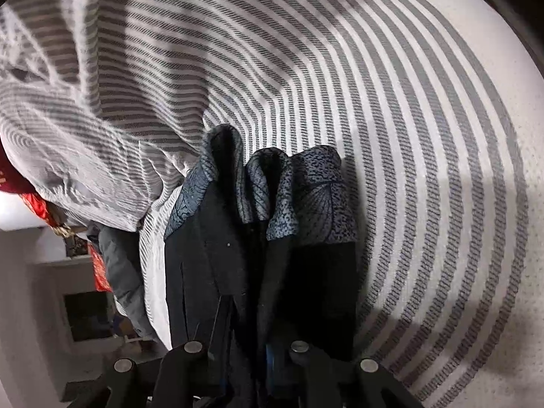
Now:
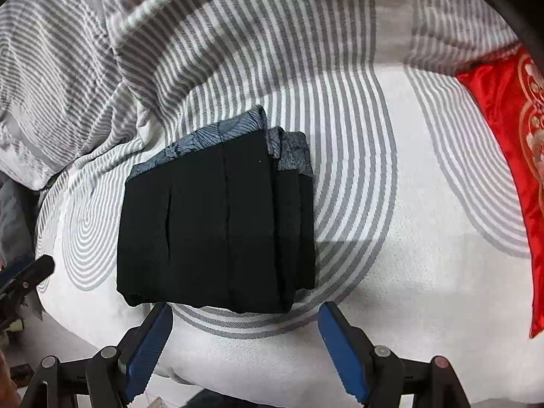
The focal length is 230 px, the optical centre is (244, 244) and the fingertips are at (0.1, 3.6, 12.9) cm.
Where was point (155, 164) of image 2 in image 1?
[171, 229]
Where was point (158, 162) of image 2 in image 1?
[172, 228]
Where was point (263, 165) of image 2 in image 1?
[233, 248]
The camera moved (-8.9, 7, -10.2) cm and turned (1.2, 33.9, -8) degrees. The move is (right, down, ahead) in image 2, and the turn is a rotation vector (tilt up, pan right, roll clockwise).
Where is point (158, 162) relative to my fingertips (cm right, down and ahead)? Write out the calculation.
In image 1: (172, 228)
Lens distortion: significant, but it mostly cancels in the depth
Without the rotation = (172, 228) rotated by (-1.2, -33.9, 8) degrees = (-36, 198)
Shift in x = -36 - 158 = -194 px
Pixels from centre = -36 - 244 = -280 px
Depth = (focal length · move right - pixels from centre · move ahead) / shift = (230 · (-8.9) - (-280) · (-10.2)) / (-194) = (-2047 - 2856) / (-194) = -4903 / (-194) = 25.3 cm
Right of the camera ≈ -10.4 cm
Down from the camera ≈ -10.0 cm
From the fingertips = (right, down, depth) - fingertips = (-10.4, -10.0, 25.3) - (0.1, 3.6, 12.9) = (-10.5, -13.6, 12.4) cm
Between the fingers? no
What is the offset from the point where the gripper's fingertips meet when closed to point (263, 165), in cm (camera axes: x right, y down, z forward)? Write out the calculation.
In image 1: (233, 248)
Lens distortion: small
Without the rotation = (233, 248) rotated by (-1.2, -33.9, 8) degrees = (72, 241)
Shift in x = 72 - 263 = -191 px
Pixels from centre = 72 - 244 = -172 px
Depth = (focal length · move right - pixels from centre · move ahead) / shift = (230 · (-8.9) - (-172) · (-10.2)) / (-191) = (-2047 - 1754.4) / (-191) = -3801.4 / (-191) = 19.9 cm
Right of the camera ≈ 1.7 cm
Down from the camera ≈ -7.2 cm
From the fingertips = (right, down, depth) - fingertips = (1.7, -7.2, 19.9) - (0.1, 3.6, 12.9) = (1.6, -10.8, 7.0) cm
Between the fingers? no
